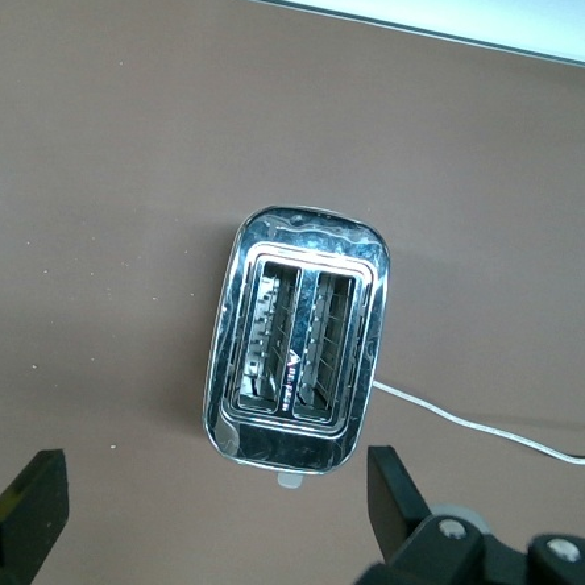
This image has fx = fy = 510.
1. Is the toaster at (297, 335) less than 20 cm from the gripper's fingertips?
No.
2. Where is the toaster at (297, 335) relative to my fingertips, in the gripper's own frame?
Right by 5.7 cm / down by 3.6 cm / forward by 30.9 cm.
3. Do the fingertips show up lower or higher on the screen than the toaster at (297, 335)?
Lower.
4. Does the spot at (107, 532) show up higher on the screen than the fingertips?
No.
